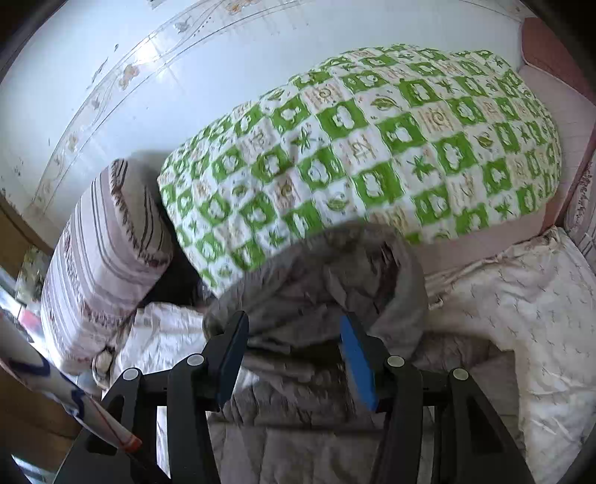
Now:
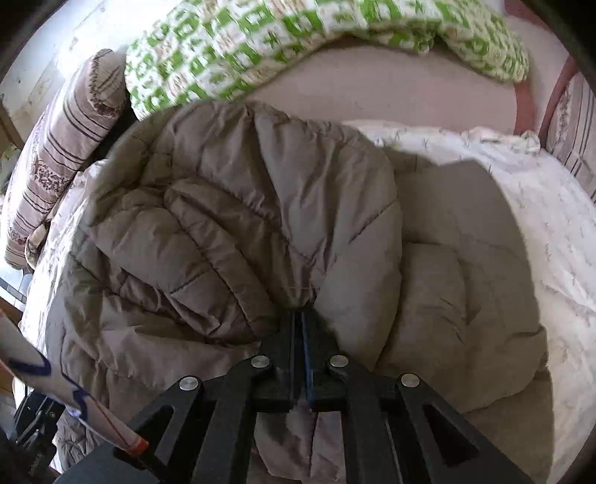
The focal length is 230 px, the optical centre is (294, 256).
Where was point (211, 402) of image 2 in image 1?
on the gripper
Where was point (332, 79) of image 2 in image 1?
hidden
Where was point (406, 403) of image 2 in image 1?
on the gripper
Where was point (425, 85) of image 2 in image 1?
[476, 237]
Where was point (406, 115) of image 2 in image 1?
[457, 265]
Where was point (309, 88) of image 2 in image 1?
hidden
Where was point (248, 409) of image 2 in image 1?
on the gripper
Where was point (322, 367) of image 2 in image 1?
on the gripper
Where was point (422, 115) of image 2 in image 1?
[468, 260]
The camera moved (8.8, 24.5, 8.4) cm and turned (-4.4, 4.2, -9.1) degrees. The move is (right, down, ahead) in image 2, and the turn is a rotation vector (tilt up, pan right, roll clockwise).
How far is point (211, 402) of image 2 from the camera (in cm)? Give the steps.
In image 1: it moves with the camera, so can't triangulate
Depth ≈ 5.7 cm
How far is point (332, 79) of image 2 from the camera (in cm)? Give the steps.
In image 1: hidden, so can't triangulate
Depth ≈ 23.7 cm
